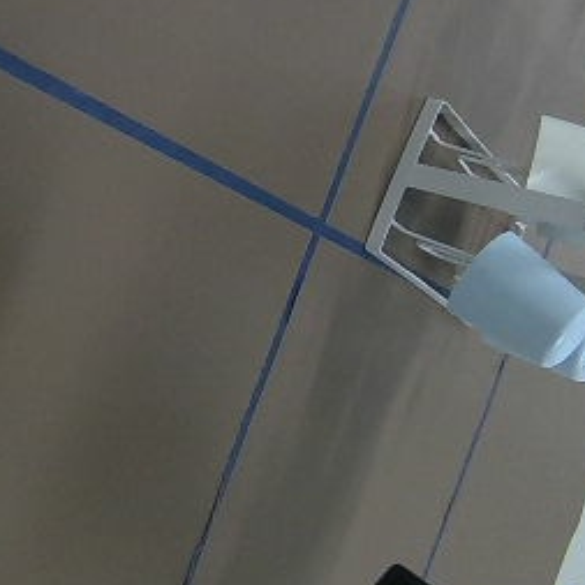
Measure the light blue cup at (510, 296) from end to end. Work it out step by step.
Actual size ≈ 9.7 cm
Opposite edges: (472, 264), (575, 350)
Apparent size = √((575 - 472)² + (350 - 264)²) = 134 px
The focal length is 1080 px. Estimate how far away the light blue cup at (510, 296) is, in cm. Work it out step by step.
Depth = focal length · actual size / apparent size = 1080 · 9.7 / 134 = 78.2 cm
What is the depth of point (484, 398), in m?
1.080
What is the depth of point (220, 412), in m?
0.764
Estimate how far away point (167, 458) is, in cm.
73.5
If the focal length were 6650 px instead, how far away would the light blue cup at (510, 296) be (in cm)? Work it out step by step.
Depth = focal length · actual size / apparent size = 6650 · 9.7 / 134 = 481.4 cm
